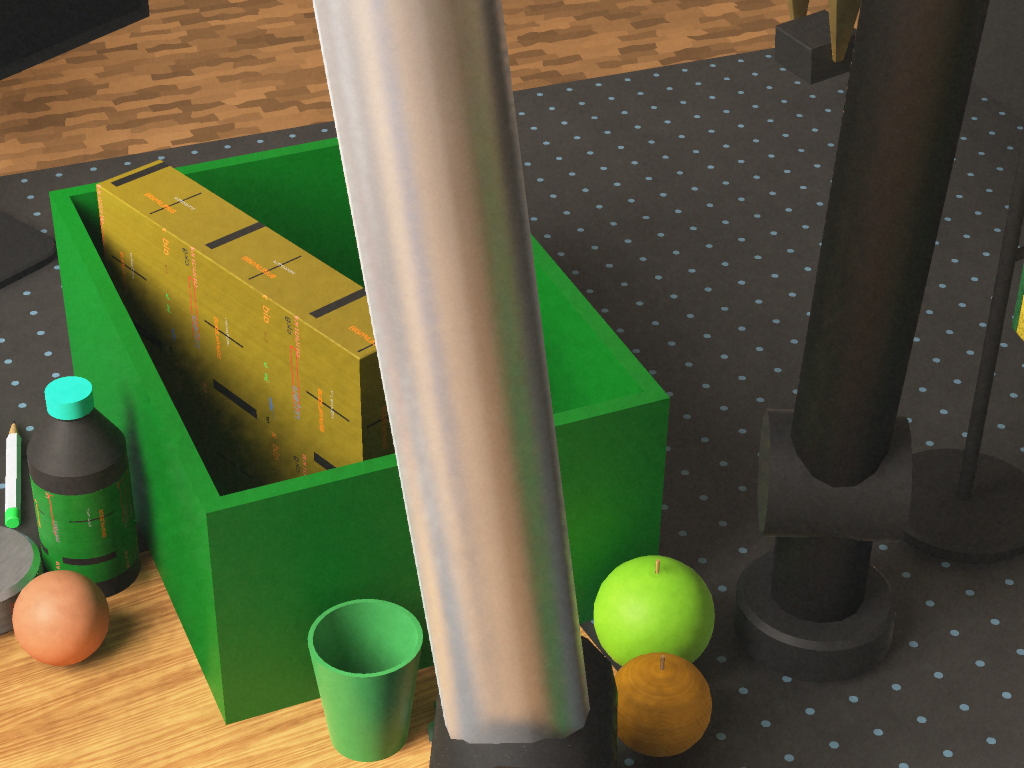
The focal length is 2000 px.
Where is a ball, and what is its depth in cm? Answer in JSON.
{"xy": [60, 617], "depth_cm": 125.2}
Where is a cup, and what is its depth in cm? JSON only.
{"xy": [371, 699], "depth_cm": 118.4}
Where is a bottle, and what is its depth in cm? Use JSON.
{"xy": [83, 490], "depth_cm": 128.8}
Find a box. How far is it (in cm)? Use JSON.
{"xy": [244, 332], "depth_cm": 132.9}
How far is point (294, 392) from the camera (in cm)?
131.0
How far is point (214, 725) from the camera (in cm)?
124.8
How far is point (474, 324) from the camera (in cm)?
89.3
